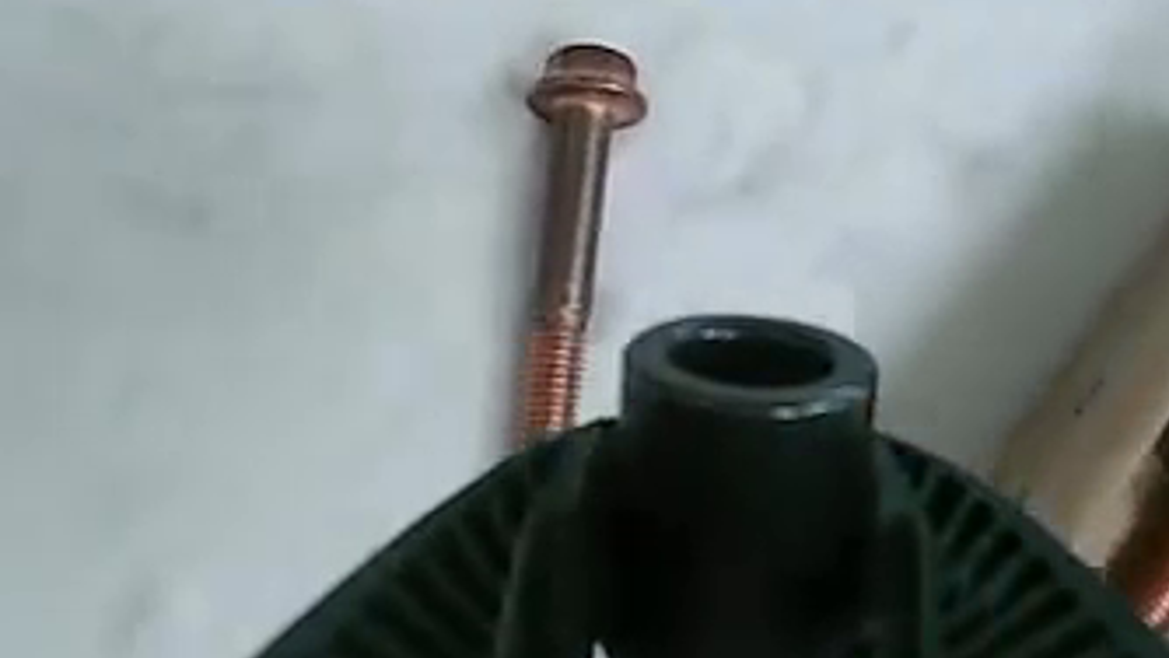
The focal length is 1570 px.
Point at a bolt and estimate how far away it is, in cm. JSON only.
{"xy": [586, 92], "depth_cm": 25.7}
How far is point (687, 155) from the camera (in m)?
0.27
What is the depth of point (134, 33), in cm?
25.1
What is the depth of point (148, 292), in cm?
23.8
